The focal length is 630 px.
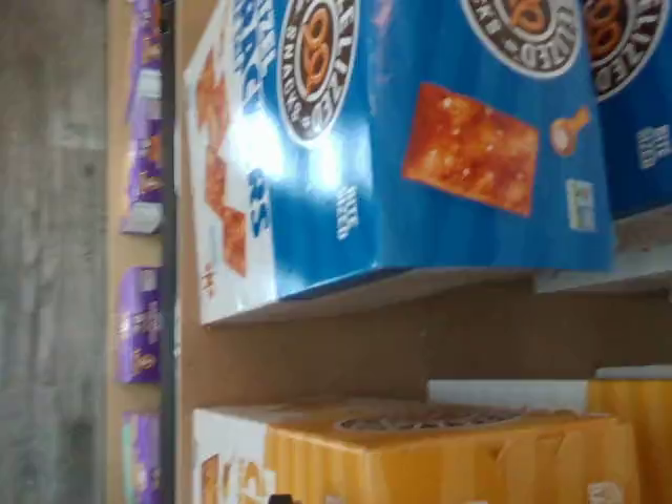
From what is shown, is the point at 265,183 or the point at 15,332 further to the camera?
the point at 15,332

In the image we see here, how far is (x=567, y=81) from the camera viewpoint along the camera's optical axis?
17.0cm

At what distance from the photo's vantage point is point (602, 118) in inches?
9.30

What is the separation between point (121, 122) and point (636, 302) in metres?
0.806

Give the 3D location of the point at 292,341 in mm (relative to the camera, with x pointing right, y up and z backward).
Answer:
(-30, -44, -355)

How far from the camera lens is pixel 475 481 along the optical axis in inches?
5.49

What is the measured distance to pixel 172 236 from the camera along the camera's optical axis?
0.369 meters

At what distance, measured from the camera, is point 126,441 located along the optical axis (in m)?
0.873

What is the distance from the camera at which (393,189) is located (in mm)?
147

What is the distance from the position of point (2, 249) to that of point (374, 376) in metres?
0.797

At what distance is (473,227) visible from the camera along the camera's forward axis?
0.150m

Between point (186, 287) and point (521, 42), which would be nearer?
point (521, 42)

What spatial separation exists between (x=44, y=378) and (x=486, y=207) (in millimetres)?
954

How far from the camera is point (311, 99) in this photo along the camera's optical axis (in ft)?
0.615

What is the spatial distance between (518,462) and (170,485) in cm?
25.1

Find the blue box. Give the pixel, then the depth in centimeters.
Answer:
(421, 138), 15.0 centimeters

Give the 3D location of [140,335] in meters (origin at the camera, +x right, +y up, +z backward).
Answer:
(-0.243, -0.085, -0.754)

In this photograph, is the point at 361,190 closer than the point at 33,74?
Yes
